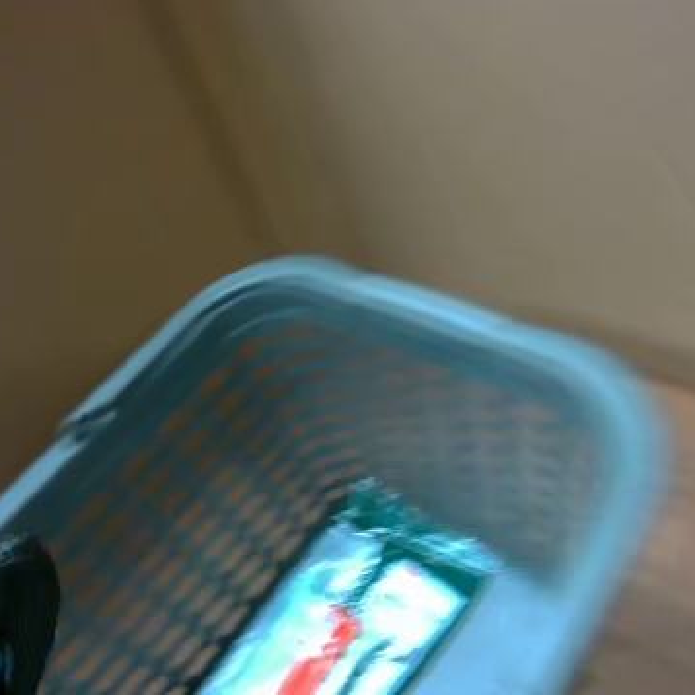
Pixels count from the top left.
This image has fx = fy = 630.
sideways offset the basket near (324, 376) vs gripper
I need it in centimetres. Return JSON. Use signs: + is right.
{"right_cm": -4.6}
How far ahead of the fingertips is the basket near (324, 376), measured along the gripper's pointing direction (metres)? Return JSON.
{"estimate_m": 0.332}
